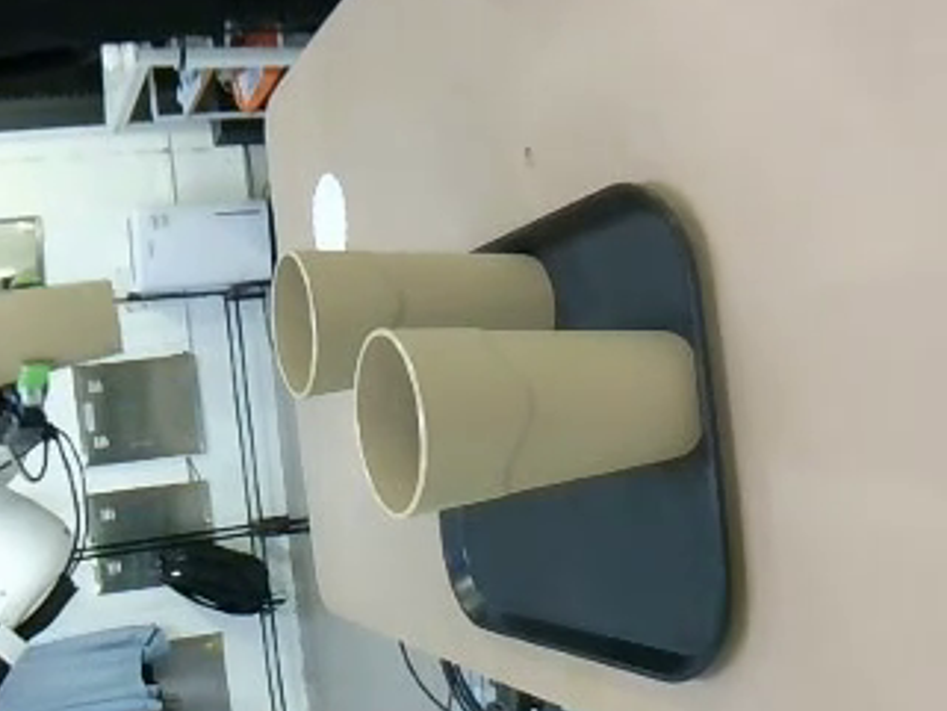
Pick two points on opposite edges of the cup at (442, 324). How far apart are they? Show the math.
Actual span ≈ 16.6 cm
Opposite edges: (275, 324), (550, 324)
Span in the image = 550 − 275 = 275 px
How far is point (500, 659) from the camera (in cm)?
77.7
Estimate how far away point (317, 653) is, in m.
4.443
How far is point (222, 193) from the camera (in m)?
4.420
